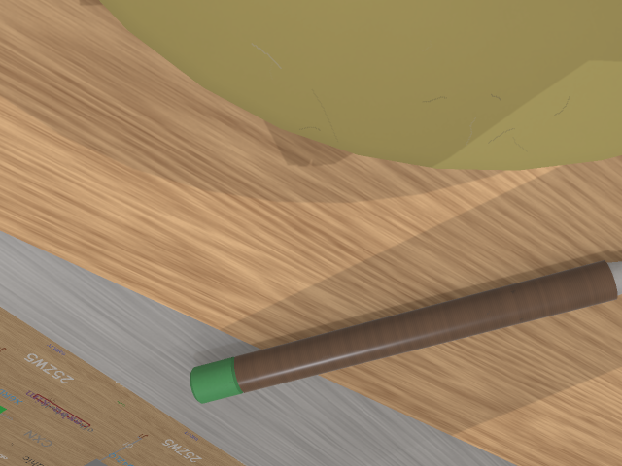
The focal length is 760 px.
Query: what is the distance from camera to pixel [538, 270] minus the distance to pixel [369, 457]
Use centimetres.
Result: -6.1 cm
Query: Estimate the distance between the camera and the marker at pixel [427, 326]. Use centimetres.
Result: 21.8 cm
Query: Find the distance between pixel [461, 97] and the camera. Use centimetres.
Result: 16.3 cm
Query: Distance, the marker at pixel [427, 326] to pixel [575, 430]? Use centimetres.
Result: 9.4 cm
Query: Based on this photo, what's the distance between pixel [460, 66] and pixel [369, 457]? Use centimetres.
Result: 16.9 cm
